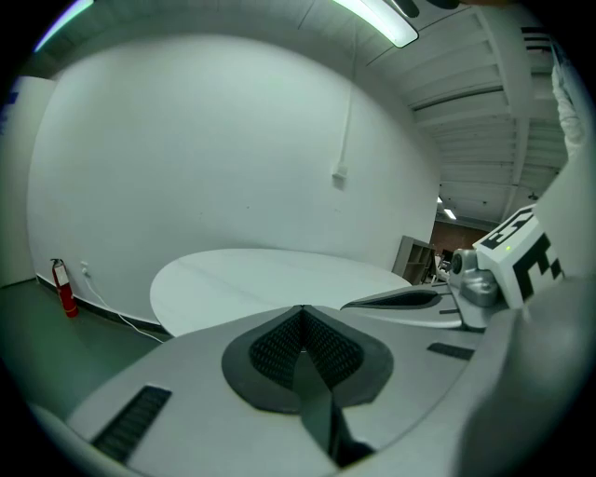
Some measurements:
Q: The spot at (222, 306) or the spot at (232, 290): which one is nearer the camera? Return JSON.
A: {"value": "spot at (222, 306)"}
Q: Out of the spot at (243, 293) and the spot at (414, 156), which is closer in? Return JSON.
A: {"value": "spot at (243, 293)"}
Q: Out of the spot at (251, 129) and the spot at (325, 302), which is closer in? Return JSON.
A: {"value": "spot at (325, 302)"}
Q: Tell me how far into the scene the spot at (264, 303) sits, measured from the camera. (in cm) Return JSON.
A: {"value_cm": 34.1}
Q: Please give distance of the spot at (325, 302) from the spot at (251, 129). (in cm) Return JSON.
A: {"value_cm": 89.4}
